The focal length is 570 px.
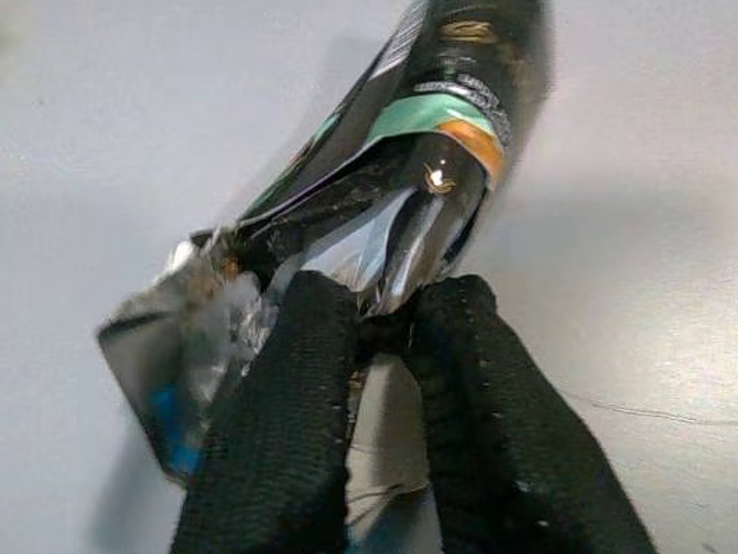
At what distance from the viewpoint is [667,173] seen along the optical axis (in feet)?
0.402

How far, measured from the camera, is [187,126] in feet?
0.511

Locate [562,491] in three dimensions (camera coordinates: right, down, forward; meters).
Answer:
(0.020, 0.022, 0.061)

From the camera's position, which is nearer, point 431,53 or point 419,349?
point 419,349

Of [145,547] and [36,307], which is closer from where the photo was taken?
[145,547]

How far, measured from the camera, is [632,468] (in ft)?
0.322

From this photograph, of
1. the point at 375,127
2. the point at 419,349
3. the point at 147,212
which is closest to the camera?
the point at 419,349

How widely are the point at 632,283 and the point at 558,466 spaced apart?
0.201 feet

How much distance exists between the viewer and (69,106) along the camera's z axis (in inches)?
6.74

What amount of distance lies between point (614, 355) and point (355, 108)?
7.2 centimetres

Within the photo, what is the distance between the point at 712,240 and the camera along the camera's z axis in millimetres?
114

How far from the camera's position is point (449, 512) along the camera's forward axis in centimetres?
7.3

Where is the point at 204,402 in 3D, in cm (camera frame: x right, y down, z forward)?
(-3.0, 2.3, 10.2)

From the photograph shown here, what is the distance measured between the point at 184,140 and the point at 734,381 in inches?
5.39

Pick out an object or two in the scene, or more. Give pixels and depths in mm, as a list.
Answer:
- crumpled dark wrapper (388, 189): 105 mm

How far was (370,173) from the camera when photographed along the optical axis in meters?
0.109

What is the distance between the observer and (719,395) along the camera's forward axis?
101 millimetres

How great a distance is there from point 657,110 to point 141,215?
0.415 feet
